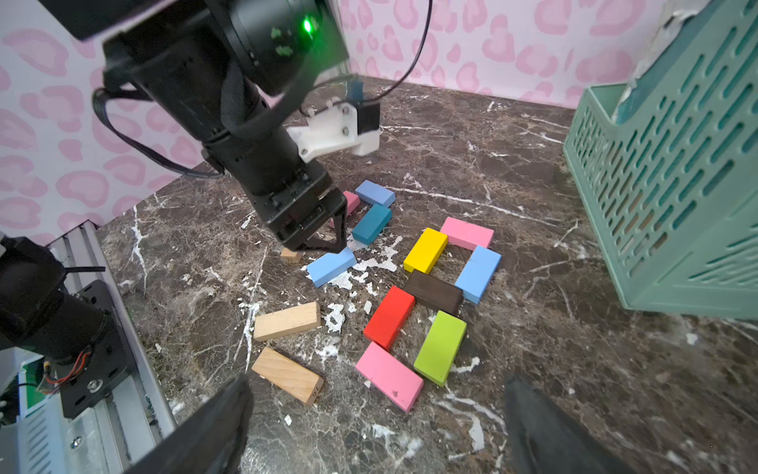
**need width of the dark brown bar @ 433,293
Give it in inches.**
1.2 inches

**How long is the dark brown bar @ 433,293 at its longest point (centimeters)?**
6.1 centimeters

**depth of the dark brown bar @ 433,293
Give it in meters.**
0.293 meters

